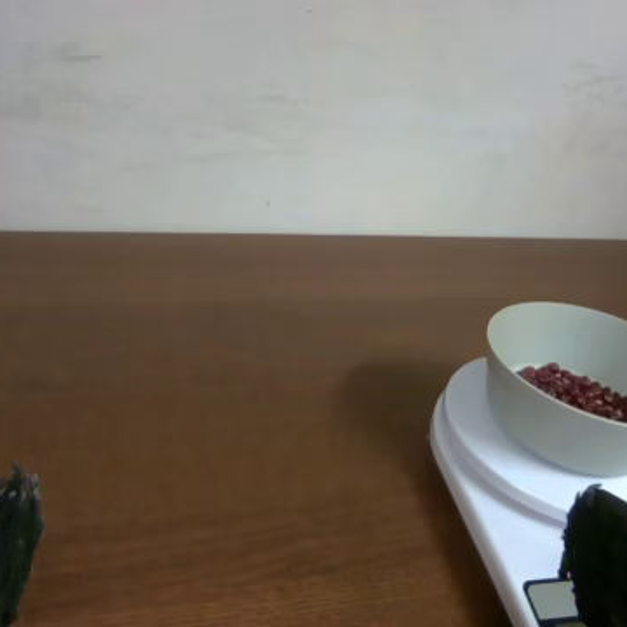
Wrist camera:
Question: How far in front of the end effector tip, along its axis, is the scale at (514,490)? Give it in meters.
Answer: 0.150 m.

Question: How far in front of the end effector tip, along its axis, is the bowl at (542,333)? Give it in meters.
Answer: 0.252 m.

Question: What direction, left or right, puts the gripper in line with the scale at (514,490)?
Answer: Right.

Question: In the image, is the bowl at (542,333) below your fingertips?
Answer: No.

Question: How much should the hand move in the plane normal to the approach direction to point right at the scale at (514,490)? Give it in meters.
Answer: Right by 0.104 m; down by 0.136 m.

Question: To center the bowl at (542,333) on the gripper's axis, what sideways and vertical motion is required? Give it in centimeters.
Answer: Right by 14.9 cm; down by 10.0 cm.

